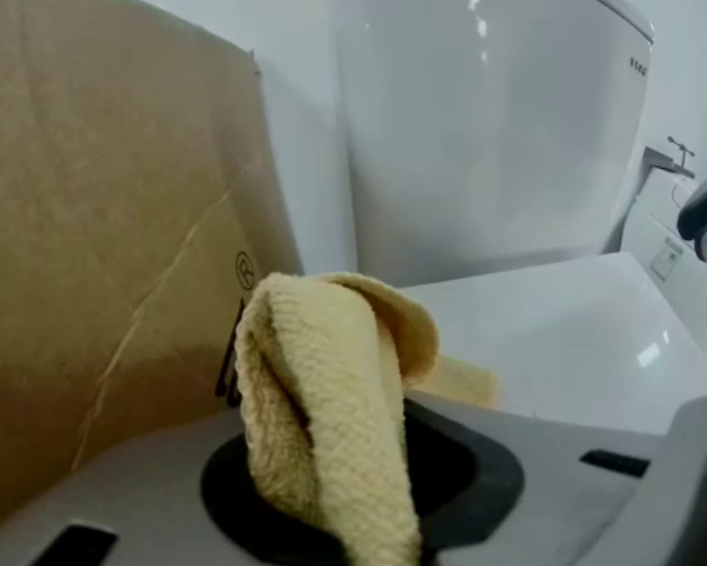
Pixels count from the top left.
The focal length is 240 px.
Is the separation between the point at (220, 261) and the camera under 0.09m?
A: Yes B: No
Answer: B
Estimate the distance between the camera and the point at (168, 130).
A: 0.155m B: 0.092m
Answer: B
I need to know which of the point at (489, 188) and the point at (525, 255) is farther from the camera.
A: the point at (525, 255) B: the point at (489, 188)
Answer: A
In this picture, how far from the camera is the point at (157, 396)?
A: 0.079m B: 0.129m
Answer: A
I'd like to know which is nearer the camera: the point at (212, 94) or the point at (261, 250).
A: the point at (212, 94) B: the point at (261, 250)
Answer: A
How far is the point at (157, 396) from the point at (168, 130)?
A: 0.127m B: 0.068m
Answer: A
